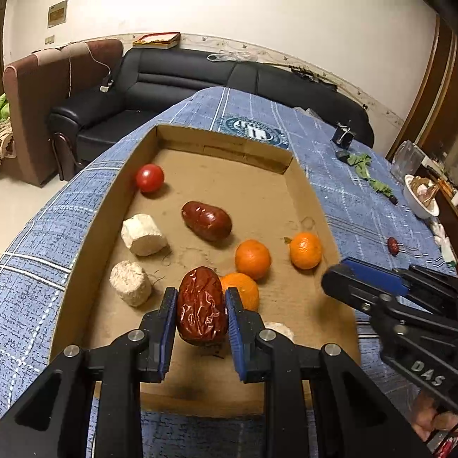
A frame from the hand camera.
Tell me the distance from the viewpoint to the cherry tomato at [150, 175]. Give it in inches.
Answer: Around 8.2 in.
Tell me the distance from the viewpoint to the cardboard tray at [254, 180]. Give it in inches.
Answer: Around 10.9 in.
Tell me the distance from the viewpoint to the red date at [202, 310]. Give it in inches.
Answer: Around 4.0 in.
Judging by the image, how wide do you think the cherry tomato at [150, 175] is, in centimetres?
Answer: Around 2.9 cm.
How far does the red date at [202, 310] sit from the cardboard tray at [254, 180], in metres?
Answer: Around 0.218 m.
